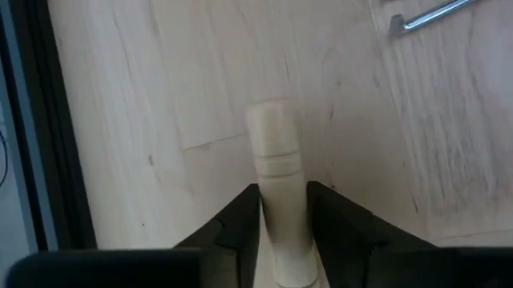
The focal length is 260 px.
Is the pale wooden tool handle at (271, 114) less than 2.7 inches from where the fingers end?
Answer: yes
